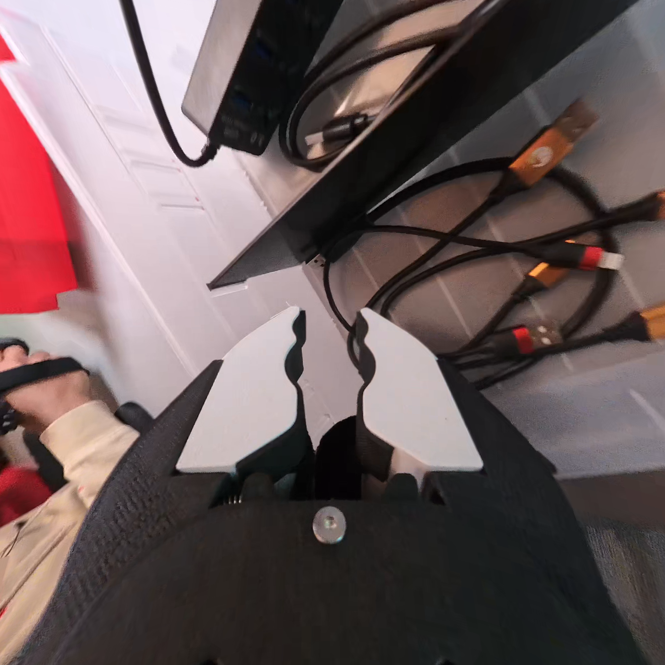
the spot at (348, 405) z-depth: 196 millimetres.
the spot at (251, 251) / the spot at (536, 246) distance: 128 millimetres.
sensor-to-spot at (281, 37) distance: 128 millimetres.
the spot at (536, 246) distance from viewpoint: 128 millimetres.
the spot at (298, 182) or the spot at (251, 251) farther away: The spot at (298, 182).
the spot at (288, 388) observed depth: 83 millimetres.
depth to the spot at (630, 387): 137 millimetres.
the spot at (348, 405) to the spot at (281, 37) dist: 201 millimetres.
